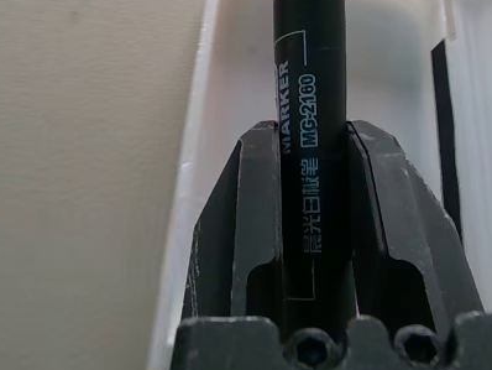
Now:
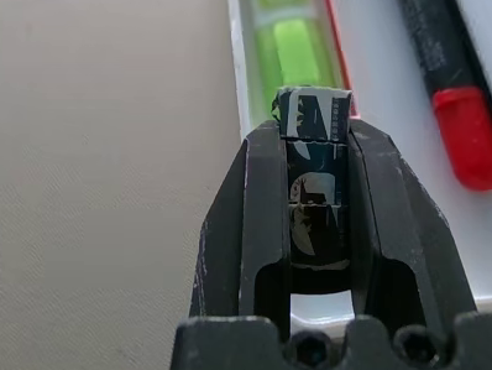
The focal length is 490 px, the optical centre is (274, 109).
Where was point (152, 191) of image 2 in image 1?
[22, 366]
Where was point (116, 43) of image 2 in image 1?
[31, 131]
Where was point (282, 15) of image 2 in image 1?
hidden
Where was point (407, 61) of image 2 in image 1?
hidden
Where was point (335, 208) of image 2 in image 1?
moved
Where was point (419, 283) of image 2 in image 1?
on the gripper
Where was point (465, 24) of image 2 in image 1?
[459, 232]
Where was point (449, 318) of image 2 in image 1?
on the gripper
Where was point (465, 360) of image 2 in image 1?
on the gripper
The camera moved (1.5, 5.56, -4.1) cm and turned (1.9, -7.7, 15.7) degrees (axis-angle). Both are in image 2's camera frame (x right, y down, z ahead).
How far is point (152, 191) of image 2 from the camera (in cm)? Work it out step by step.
Same point in image 1: (22, 366)
Lens distortion: small
With the camera's turn undone = (22, 366) rotated by (-1.9, 7.7, -15.7) degrees = (172, 423)
Disparity in y = 423 - 191 = 232 px
Pixels from centre = 423 - 109 = 314 px
Depth = (focal length × move down - pixels from centre × move ahead) / disparity = (490 × 5.56 - 314 × (-4.1)) / 232 = (2724.4 - (-1287.4)) / 232 = 4011.8 / 232 = 17.3 cm
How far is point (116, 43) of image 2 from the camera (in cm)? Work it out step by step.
Same point in image 1: (31, 131)
Lens distortion: small
With the camera's turn undone = (31, 131) rotated by (-1.9, 7.7, -15.7) degrees = (123, 199)
Disparity in y = 199 - 43 = 156 px
Pixels from centre = 199 - 109 = 90 px
Depth = (focal length × move down - pixels from centre × move ahead) / disparity = (490 × 5.56 - 90 × (-4.1)) / 156 = (2724.4 - (-369)) / 156 = 3093.4 / 156 = 19.8 cm
